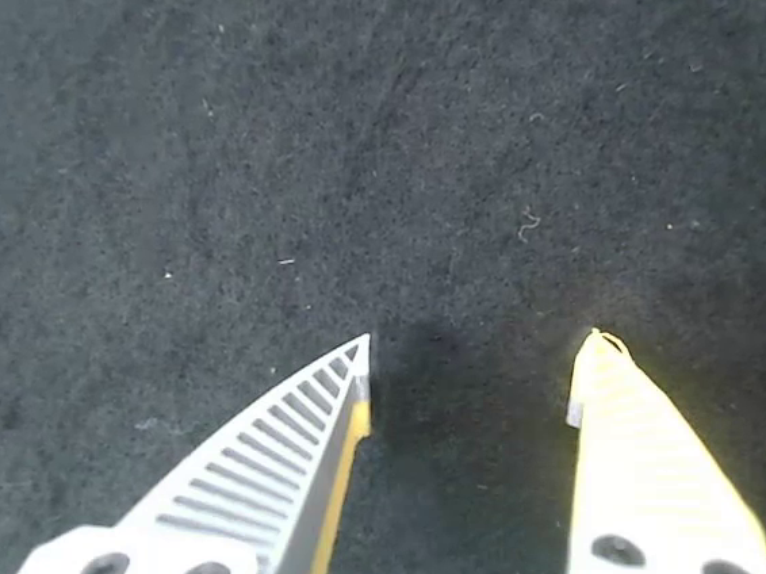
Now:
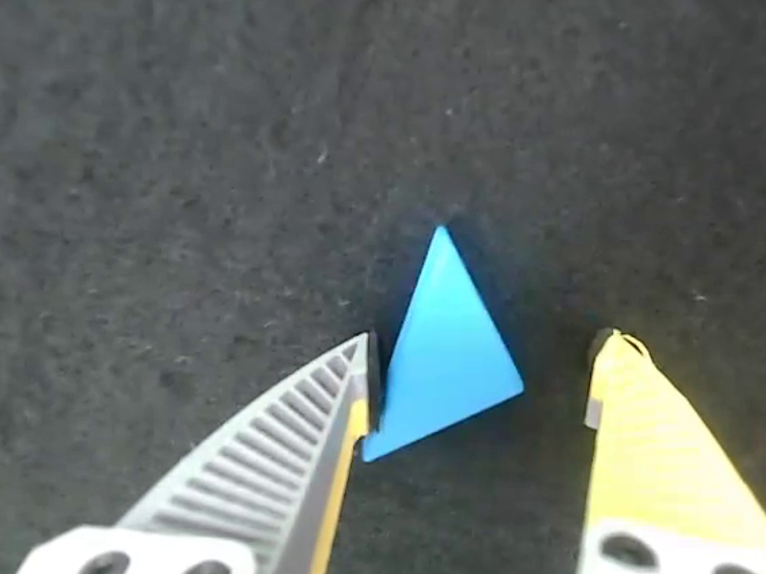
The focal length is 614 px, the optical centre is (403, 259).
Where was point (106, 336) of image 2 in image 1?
[464, 104]
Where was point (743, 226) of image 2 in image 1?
out of view
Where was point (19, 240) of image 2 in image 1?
[407, 12]
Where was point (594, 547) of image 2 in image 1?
on the gripper
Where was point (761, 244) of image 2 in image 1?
out of view
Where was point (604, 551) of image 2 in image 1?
on the gripper
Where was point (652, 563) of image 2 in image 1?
on the gripper
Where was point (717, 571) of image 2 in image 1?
on the gripper
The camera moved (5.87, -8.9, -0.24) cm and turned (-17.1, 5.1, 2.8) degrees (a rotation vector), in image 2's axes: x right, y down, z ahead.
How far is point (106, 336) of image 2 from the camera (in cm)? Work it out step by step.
In image 1: (464, 104)
Lens distortion: small
Without the rotation = (464, 104) rotated by (17.1, -5.1, -2.8) degrees = (400, -114)
Disparity in y = -114 - 336 = -450 px
Pixels from centre = -114 - 259 = -373 px
Depth = (focal length · move down - pixels from centre · move ahead) / disparity = (614 · (-8.9) - (-373) · (-0.24)) / (-450) = (-5464.6 - 89.52) / (-450) = -5554.12 / (-450) = 12.3 cm
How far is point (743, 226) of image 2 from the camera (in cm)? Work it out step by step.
In image 1: out of view, so can't triangulate
Depth ≈ 11.8 cm
